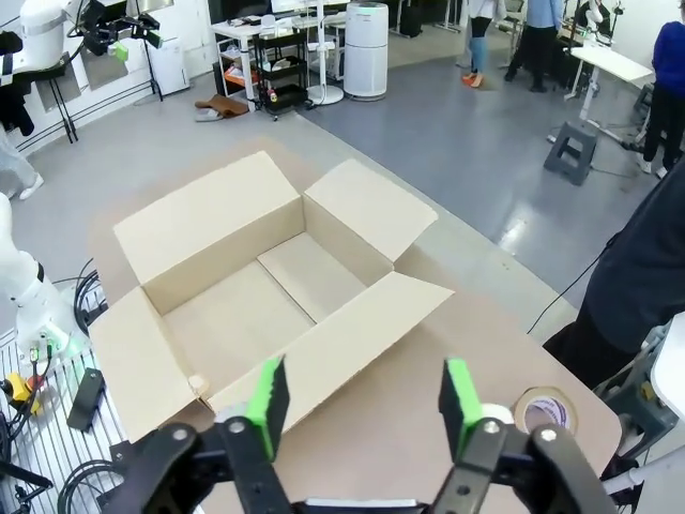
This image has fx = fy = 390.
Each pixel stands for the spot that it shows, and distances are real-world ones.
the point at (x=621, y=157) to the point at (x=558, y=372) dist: 3.29 m
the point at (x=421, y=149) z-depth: 2.62 m
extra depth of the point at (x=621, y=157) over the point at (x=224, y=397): 2.29 m
